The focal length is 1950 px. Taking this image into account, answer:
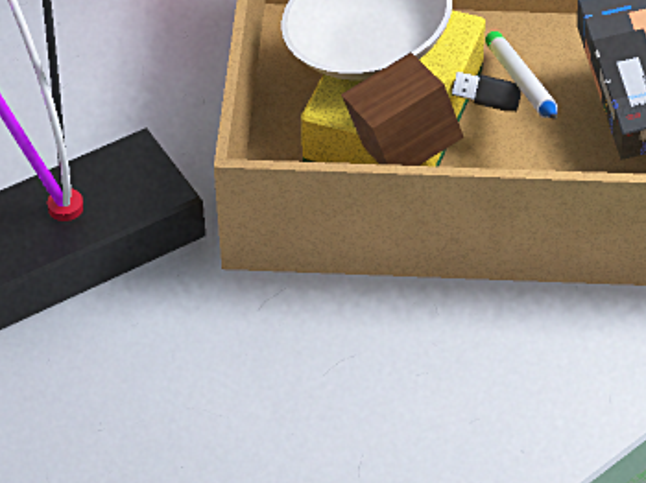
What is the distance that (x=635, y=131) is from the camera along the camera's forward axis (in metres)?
0.97

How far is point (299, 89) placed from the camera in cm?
105.5

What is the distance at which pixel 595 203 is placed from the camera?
0.92 meters

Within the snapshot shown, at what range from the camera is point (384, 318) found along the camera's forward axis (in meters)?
0.95

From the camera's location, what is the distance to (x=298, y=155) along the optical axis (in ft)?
3.35

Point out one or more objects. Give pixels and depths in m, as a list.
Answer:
- pen (521,74): 0.985 m
- block (403,113): 0.939 m

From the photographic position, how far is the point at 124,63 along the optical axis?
1.07 m

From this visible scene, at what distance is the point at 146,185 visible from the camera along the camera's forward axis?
3.191 ft
